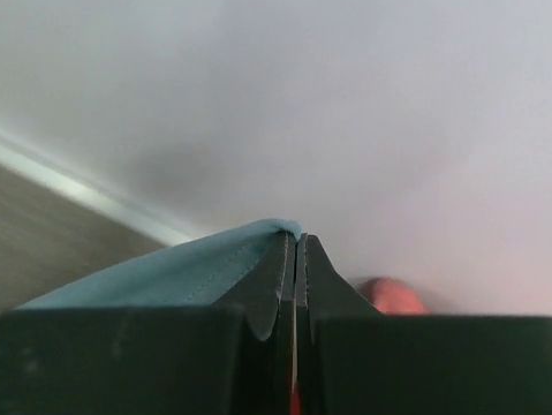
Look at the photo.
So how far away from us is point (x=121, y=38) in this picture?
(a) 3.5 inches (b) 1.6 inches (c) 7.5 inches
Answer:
c
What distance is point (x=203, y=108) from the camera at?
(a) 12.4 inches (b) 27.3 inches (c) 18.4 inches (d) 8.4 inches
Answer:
d
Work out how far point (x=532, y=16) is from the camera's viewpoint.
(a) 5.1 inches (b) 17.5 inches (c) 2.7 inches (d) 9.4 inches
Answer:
a
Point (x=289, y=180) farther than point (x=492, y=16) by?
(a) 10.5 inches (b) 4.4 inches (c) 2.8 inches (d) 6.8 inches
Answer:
b
